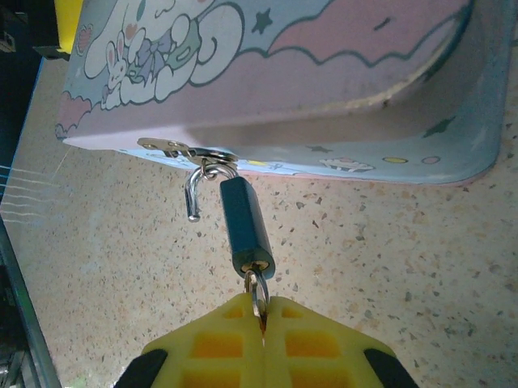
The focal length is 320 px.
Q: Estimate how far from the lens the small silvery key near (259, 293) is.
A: About 8.8 cm.
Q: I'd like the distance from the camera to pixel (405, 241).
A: About 11.1 cm.
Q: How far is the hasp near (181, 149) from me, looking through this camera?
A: About 10.4 cm.
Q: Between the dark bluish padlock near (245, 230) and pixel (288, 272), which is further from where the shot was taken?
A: Pixel (288, 272).
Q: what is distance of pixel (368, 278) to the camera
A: About 11.7 cm.
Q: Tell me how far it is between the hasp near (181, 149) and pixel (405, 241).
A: About 8.3 cm.
